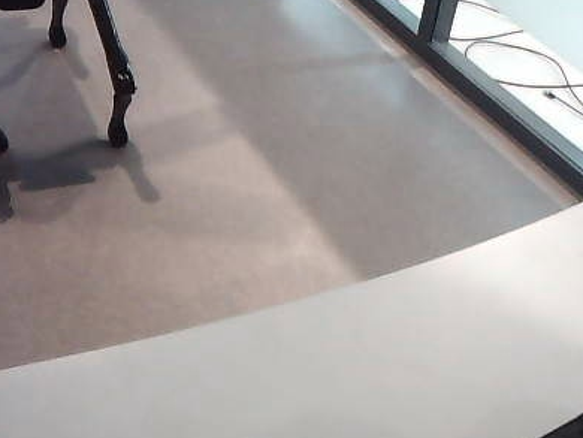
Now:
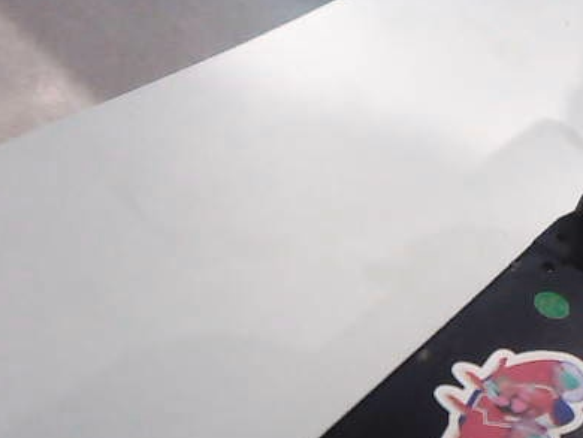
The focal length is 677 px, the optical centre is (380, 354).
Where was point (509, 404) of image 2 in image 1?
out of view
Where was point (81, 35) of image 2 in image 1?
[341, 209]
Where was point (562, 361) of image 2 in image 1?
out of view
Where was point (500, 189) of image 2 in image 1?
[582, 388]
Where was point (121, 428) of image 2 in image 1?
out of view
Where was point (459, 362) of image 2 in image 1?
out of view
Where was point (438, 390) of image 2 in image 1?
out of view
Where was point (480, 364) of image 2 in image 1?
out of view
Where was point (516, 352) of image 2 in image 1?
out of view
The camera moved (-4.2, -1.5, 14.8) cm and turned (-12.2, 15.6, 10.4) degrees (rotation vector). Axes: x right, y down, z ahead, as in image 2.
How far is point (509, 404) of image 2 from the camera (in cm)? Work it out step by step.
Match in image 1: out of view, so can't triangulate
Estimated depth ~ 16.4 cm
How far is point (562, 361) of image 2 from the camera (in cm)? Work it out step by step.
Match in image 1: out of view, so can't triangulate
Estimated depth ~ 17.6 cm
